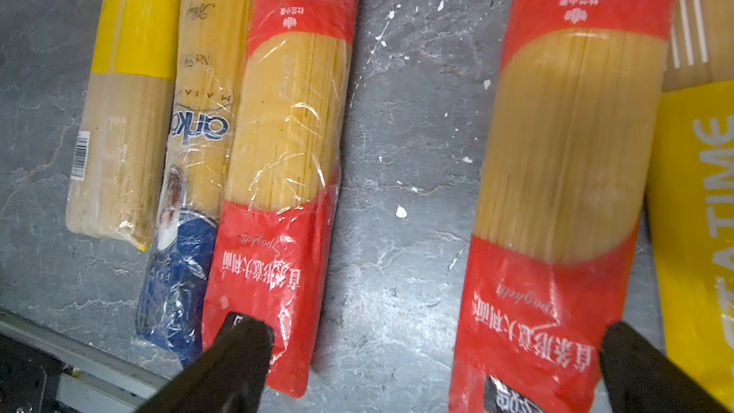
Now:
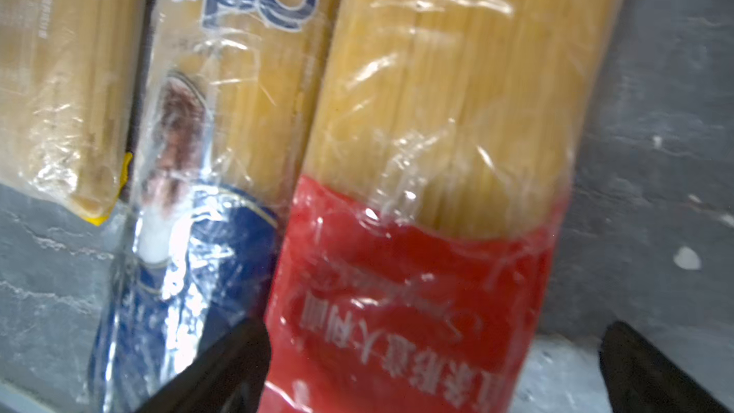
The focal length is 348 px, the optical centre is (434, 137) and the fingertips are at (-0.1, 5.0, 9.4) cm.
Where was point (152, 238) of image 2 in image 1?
[162, 238]
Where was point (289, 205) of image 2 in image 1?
[220, 216]
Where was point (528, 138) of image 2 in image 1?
[297, 165]
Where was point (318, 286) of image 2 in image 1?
[228, 246]
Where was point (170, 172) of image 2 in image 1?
[170, 207]
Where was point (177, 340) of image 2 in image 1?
[172, 284]
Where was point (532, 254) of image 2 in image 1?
[306, 213]
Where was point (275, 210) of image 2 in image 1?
[214, 219]
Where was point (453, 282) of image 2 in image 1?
[276, 231]
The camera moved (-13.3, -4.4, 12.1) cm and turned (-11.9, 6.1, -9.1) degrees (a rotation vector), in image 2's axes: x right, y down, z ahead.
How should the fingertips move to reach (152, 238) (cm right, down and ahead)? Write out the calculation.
Match in image 1: (162, 238)
Lens distortion: small
With the camera's turn undone = (162, 238) rotated by (11.9, -6.1, 9.1) degrees = (97, 120)
Parallax in y = 120 - 238 = -118 px
Pixels from centre = 120 - 137 = -17 px
Depth = (focal length * move down - pixels from centre * move ahead) / parallax = (348 * (-4.4) - (-17) * 12.1) / (-118) = (-1531.2 - (-205.7)) / (-118) = -1325.5 / (-118) = 11.2 cm
Right of the camera ≈ -9.1 cm
Down from the camera ≈ 3.0 cm
From the fingertips = (right, down, depth) - fingertips = (-9.1, 3.0, 11.2) - (-0.1, 5.0, 9.4) = (-9.0, -2.0, 1.8) cm
If I closed now, would that point be between the fingertips? no
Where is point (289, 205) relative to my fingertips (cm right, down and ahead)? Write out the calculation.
Match in image 1: (220, 216)
Lens distortion: small
With the camera's turn undone = (220, 216) rotated by (11.9, -6.1, 9.1) degrees = (164, 106)
Parallax in x = 164 - 289 = -125 px
Pixels from centre = 164 - 434 = -270 px
Depth = (focal length * move right - pixels from centre * move ahead) / parallax = (348 * (-13.3) - (-270) * 12.1) / (-125) = (-4628.4 - (-3267)) / (-125) = -1361.4 / (-125) = 10.9 cm
Right of the camera = (x - centre x) * depth / focal length = (289 - 434) * 10.9 / 348 = -4.5 cm
Down from the camera = (y - centre y) * depth / focal length = (205 - 137) * 10.9 / 348 = 2.1 cm
From the fingertips = (right, down, depth) - fingertips = (-4.5, 2.1, 10.9) - (-0.1, 5.0, 9.4) = (-4.4, -2.9, 1.5) cm
If I closed now, would that point be between the fingertips? no
